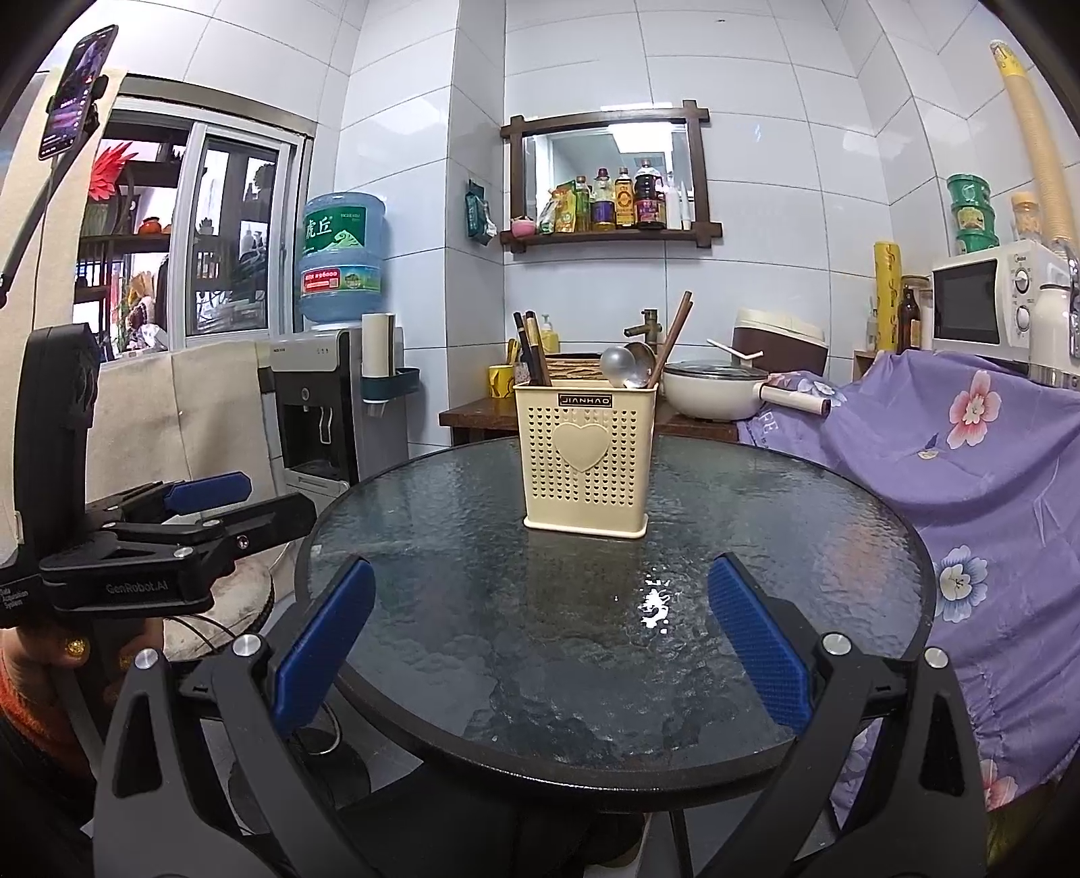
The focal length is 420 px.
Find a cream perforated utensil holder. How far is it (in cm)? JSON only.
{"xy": [586, 434], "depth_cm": 41.2}
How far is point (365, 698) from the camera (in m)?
0.205
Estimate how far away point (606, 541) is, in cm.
42.5
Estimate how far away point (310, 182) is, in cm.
110.3
